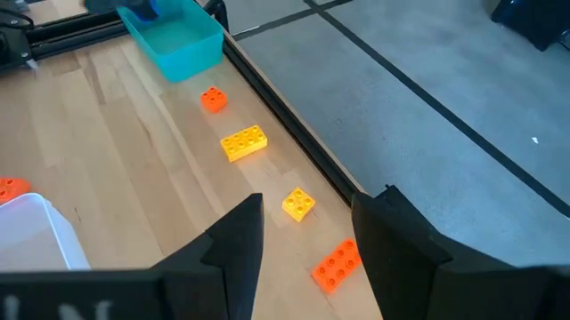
- sideways offset of the yellow brick at pixel <246, 141> from fingertips: left: 0.071 meters
- the yellow brick at pixel <246, 141> forward distance from tips along the approach axis: 0.328 meters
